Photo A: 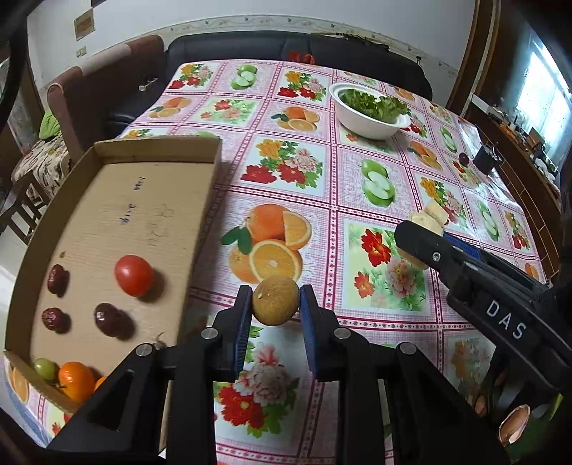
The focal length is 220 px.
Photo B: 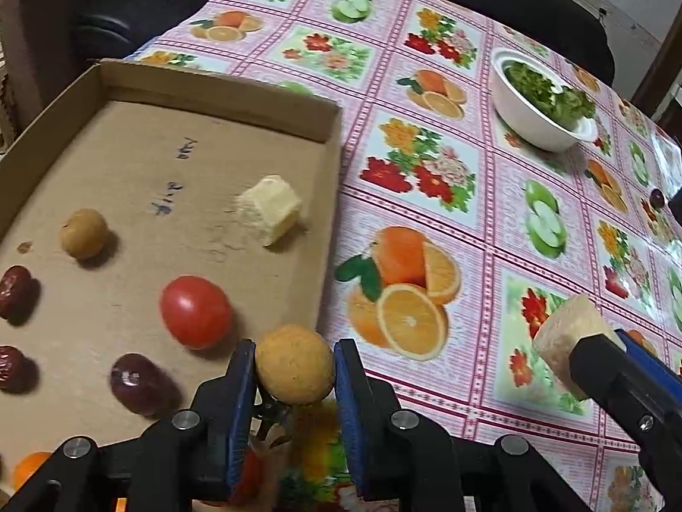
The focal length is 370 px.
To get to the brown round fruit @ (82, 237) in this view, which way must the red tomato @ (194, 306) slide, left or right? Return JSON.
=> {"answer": "left"}
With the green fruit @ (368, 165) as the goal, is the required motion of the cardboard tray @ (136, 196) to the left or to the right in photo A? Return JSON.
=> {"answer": "right"}
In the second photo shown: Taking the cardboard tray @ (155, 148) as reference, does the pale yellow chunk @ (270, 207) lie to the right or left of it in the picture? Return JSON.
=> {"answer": "right"}
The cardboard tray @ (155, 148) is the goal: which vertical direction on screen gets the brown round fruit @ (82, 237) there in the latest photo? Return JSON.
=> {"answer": "up"}
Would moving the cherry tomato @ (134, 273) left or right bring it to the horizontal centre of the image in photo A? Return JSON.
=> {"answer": "right"}
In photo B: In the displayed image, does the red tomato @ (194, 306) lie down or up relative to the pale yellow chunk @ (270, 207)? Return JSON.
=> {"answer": "down"}
